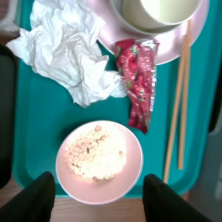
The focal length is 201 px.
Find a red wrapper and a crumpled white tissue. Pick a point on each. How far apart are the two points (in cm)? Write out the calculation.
Red wrapper: at (139, 80), depth ≈ 27.0 cm
Crumpled white tissue: at (66, 50), depth ≈ 24.6 cm
Gap in the image plane ≈ 10.1 cm
Depth gap = 27.0 - 24.6 = 2.4 cm
Distance = √(gap in the image plane² + depth gap²) = √(10.1² + 2.4²) = 10.4 cm
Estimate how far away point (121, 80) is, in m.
0.279
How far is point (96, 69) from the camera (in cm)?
24.2
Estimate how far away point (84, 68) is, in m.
0.238
